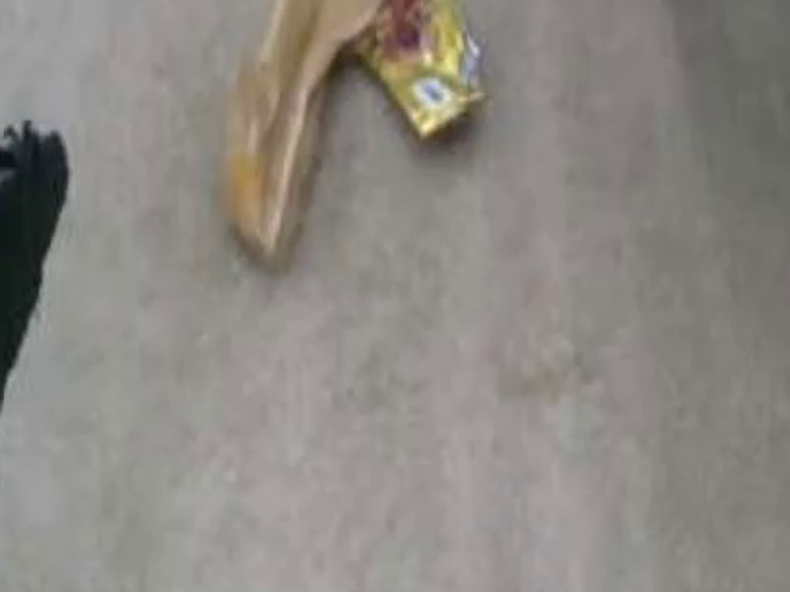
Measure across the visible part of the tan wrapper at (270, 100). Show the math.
Real span ≈ 5.7 cm
Endpoints: (233, 87), (316, 117)
Span in the image = √((316 − 233)² + (117 − 87)²) = 88 px
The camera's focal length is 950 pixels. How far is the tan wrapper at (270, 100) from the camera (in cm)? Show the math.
Distance = focal length × real span / span in the image = 950 × 5.7 / 88 = 61.5 cm
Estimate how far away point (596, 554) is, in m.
0.47
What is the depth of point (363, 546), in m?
0.48
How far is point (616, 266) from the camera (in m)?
0.56
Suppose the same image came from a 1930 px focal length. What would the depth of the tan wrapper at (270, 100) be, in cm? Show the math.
Distance = focal length × real span / span in the image = 1930 × 5.7 / 88 = 125.0 cm
